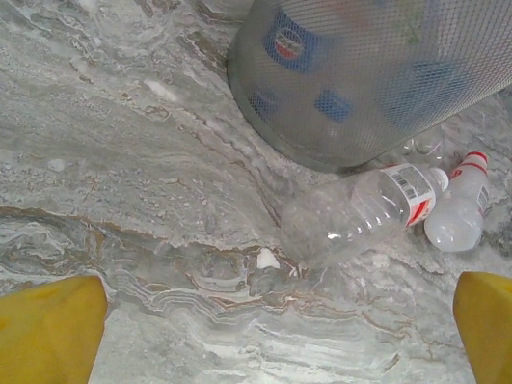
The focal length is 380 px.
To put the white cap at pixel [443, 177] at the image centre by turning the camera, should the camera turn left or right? right
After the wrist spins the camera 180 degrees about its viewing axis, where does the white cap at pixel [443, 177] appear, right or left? left
